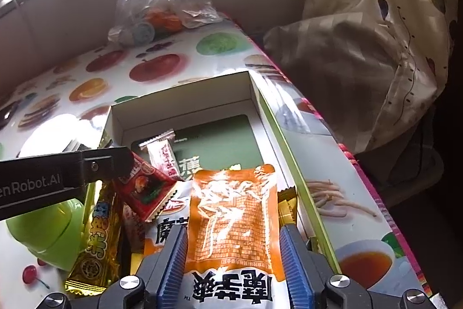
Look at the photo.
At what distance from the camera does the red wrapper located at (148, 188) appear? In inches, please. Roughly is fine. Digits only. 7
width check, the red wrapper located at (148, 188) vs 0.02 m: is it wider yes
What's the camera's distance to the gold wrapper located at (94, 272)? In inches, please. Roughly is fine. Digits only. 5
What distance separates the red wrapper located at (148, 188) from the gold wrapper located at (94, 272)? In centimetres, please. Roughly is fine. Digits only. 7
